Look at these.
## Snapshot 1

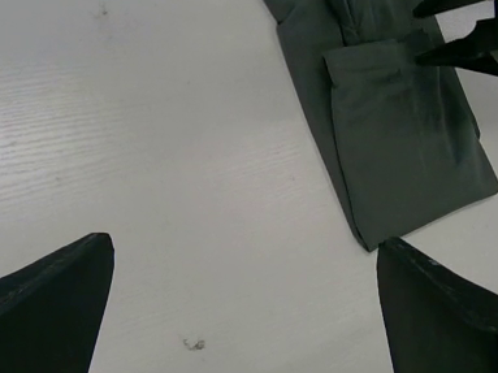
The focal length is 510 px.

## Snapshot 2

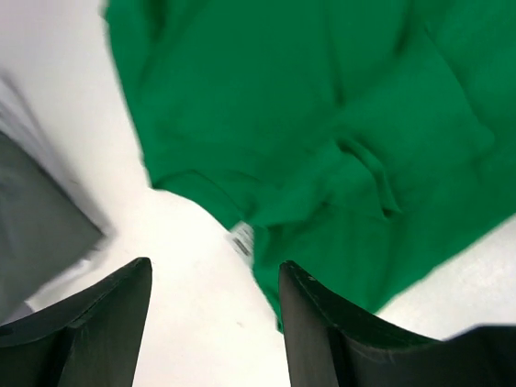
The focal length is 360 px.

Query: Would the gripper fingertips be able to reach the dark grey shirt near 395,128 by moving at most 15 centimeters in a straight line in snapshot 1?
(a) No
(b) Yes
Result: (a)
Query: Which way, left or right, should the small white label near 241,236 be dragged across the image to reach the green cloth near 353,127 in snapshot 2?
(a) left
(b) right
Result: (b)
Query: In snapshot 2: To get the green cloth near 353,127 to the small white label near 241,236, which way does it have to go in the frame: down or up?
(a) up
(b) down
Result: (b)
